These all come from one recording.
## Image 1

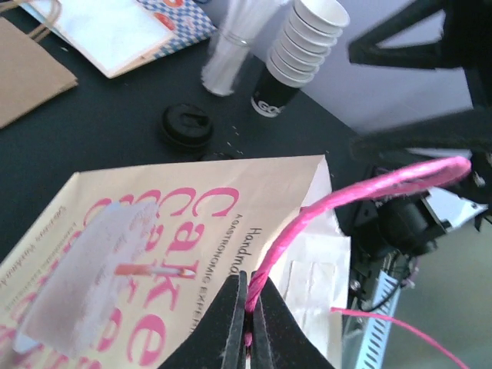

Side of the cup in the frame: right.
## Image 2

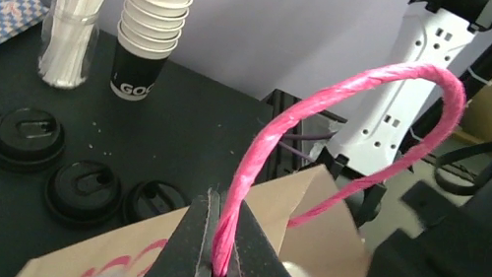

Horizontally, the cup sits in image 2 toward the left.
